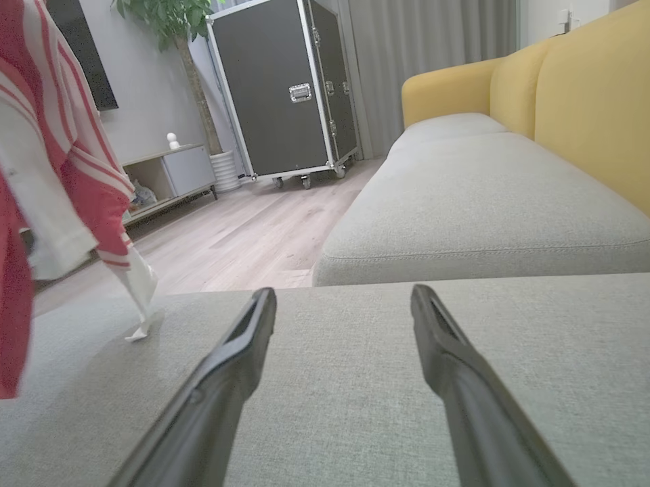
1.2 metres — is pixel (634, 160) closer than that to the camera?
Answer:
yes
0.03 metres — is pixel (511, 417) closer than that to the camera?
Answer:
no
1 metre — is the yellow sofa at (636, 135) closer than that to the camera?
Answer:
yes
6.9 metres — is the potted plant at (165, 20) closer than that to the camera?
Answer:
yes
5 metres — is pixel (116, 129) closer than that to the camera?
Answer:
yes
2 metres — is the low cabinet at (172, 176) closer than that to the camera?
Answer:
no
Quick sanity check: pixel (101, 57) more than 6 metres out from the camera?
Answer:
no
